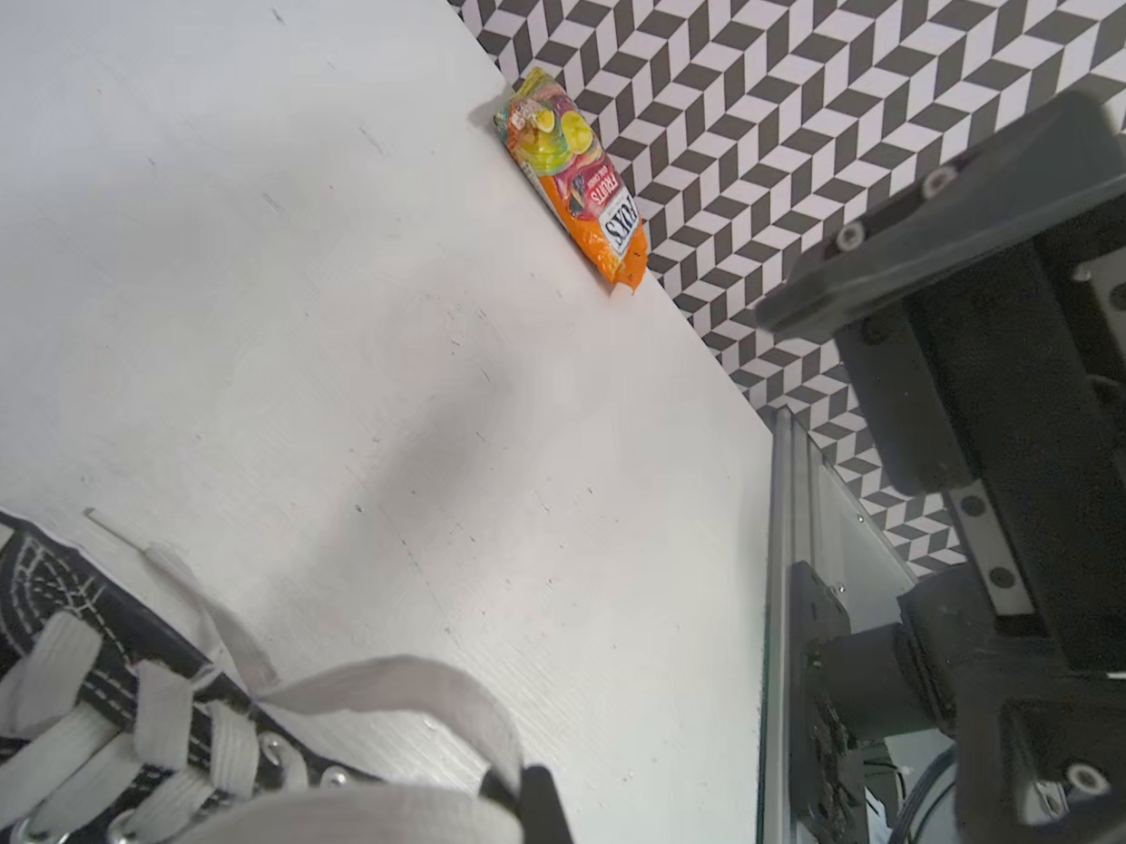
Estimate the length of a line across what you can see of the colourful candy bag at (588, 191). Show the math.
Physical span ≈ 16.4 cm
Edge pixels: (515, 90), (644, 269)
Span in pixels = √((644 − 515)² + (269 − 90)²) = 221 px
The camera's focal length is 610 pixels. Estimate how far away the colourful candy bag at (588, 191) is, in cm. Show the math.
Distance from the camera = focal length × physical span / span in pixels = 610 × 16.4 / 221 = 45.3 cm
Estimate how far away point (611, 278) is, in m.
0.458
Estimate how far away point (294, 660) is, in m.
0.199
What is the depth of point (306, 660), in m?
0.202
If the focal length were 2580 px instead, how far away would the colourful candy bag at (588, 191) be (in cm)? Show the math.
Distance from the camera = focal length × physical span / span in pixels = 2580 × 16.4 / 221 = 191.5 cm
